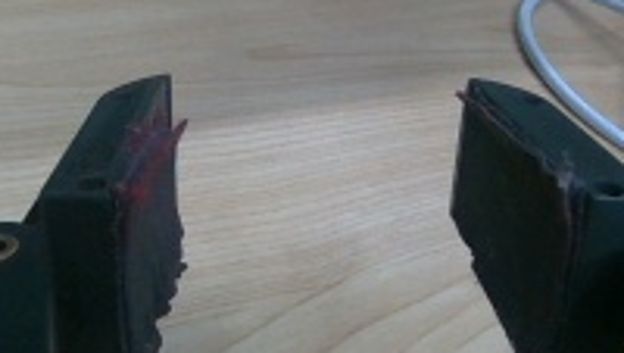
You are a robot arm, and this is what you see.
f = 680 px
- Need to know the nearer one: the spot at (394,210) or the spot at (229,317).
= spot at (229,317)
- Need to know the nearer one: the spot at (288,201) or the spot at (113,238).
= spot at (113,238)
- the camera and the spot at (460,295) more than 3.6 inches apart?
= Yes
- From this vantage point, how far off is the spot at (117,64)? Report lengths in inches. Roughly is fine. Digits only.
= 9
- depth of the spot at (210,132)
Report lengths in inches. Roughly is fine. Digits only.
= 8
- How far is the spot at (460,295) to the spot at (117,64)? Report lengths in inches. Roughly is fine. Digits only.
= 5
- How far apart are the spot at (113,238) and the spot at (229,317) in real space, point to point? Report lengths in inches. Roughly is fine. Digits only.
= 4
